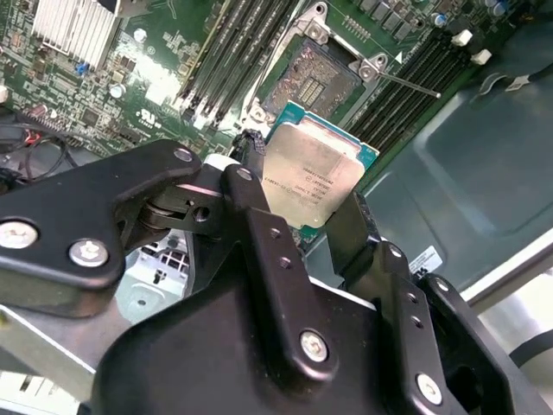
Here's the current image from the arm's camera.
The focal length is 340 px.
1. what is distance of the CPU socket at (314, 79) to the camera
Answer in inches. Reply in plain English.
Measured from the camera, the CPU socket at (314, 79) is 9.9 in away.
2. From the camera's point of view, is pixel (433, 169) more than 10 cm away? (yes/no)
Yes.
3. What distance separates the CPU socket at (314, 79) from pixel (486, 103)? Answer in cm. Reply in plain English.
The 3D distance between the CPU socket at (314, 79) and pixel (486, 103) comes to 12.0 cm.
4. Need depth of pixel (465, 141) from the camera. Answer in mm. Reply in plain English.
From where the picture was taken, pixel (465, 141) is about 231 mm away.
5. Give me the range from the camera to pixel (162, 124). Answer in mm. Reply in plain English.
Pixel (162, 124) is at a depth of 273 mm.
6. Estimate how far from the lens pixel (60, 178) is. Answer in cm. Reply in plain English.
Pixel (60, 178) sits 7.6 cm from the camera.
